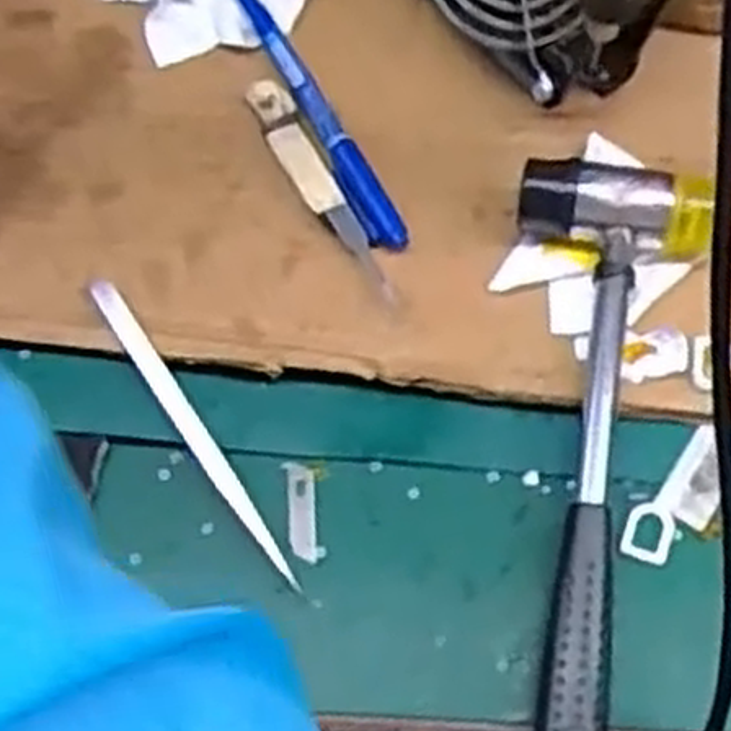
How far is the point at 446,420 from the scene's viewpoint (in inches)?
18.09

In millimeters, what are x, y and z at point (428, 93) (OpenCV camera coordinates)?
(26, -110, 523)

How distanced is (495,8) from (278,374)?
16.4 cm

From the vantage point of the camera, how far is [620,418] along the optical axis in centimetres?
45.3

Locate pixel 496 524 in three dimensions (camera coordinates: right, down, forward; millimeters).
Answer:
(46, 55, 440)

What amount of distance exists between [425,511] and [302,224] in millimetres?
121

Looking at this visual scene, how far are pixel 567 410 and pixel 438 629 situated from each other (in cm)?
9.2

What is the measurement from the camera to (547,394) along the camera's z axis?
0.46 m

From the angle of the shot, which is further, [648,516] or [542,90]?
[542,90]

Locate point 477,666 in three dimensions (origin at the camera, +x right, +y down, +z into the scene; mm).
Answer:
(37, 100, 416)

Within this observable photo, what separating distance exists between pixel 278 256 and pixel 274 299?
18 millimetres

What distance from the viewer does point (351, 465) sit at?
0.45m

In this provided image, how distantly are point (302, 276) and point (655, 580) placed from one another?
167mm

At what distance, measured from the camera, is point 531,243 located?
47.7 cm

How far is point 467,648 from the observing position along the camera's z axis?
0.42 meters

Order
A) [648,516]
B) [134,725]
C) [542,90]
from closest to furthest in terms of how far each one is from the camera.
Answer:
[134,725], [648,516], [542,90]

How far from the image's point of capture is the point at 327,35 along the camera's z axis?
21.10 inches

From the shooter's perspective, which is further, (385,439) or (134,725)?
(385,439)

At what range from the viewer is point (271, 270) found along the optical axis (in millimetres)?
470

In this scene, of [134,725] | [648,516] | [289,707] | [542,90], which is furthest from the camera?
[542,90]

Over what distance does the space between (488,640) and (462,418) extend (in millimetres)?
83

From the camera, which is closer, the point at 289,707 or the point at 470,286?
the point at 289,707

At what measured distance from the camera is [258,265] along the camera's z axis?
0.47 meters
